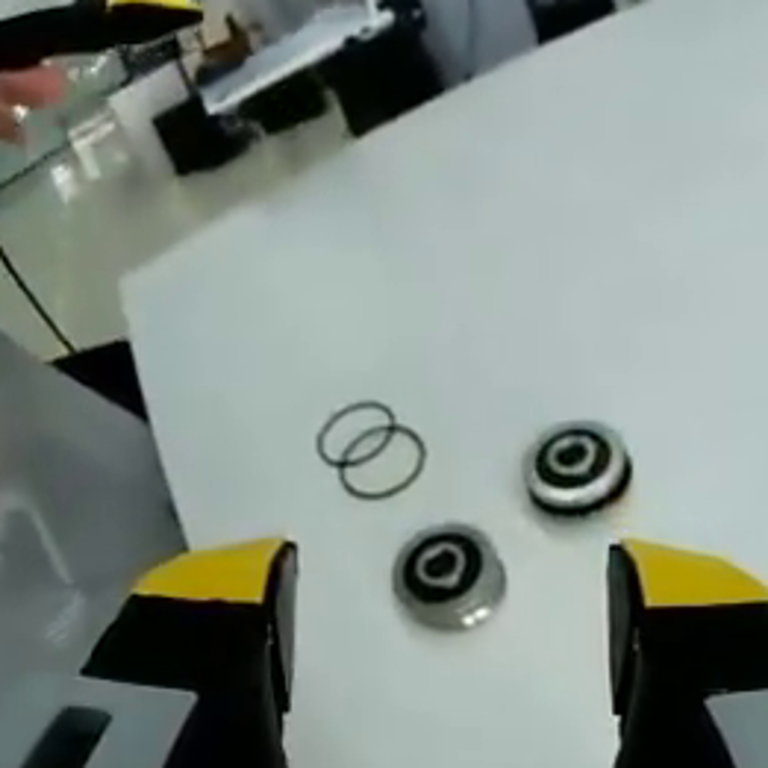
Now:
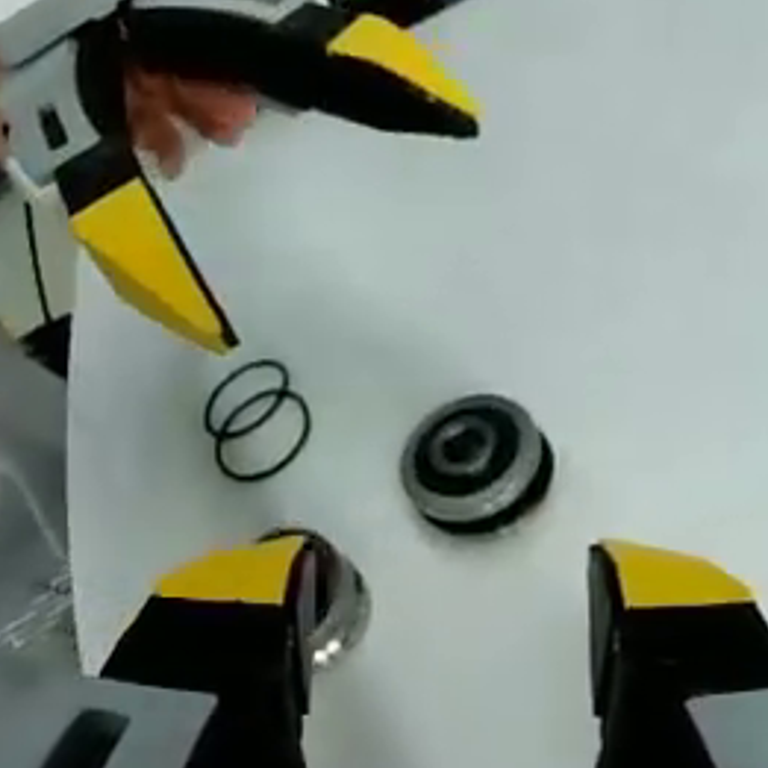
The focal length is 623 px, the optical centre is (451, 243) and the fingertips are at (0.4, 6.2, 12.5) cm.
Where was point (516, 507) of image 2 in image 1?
[612, 496]
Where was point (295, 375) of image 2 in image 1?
[398, 413]
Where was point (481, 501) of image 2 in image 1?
[589, 492]
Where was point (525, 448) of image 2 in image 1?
[614, 456]
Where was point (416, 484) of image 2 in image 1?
[538, 484]
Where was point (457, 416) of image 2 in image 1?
[563, 435]
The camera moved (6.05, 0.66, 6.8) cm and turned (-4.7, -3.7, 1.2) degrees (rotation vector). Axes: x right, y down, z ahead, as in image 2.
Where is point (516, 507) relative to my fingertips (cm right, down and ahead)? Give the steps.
Same point in image 1: (612, 496)
Lens distortion: too large to triangulate
Depth ≈ 15.3 cm
Right of the camera ≈ 1.7 cm
Down from the camera ≈ 7.0 cm
Offset = (right, down, depth) − fingertips = (1.7, 7.0, 15.3) − (0.4, 6.2, 12.5) = (1.3, 0.8, 2.8) cm
Between the fingers? no
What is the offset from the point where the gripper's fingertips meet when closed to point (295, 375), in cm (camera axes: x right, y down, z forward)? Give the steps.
Same point in image 1: (398, 413)
Lens distortion: small
Corrected for the turn = (398, 413) rotated by (4.7, 3.7, -1.2) degrees = (442, 359)
Disparity in x = 442 − 295 = 147 px
Pixels from centre = 442 − 451 = -9 px
Depth = (focal length × move right − pixels from centre × move ahead) / disparity = (623 × 6.05 − (-9) × 6.8) / 147 = (3769.15 − (-61.2)) / 147 = 3830.35 / 147 = 26.1 cm
Right of the camera ≈ -6.8 cm
Down from the camera ≈ 5.8 cm
Offset = (right, down, depth) − fingertips = (-6.8, 5.8, 26.1) − (0.4, 6.2, 12.5) = (-7.2, -0.4, 13.6) cm
Between the fingers? no
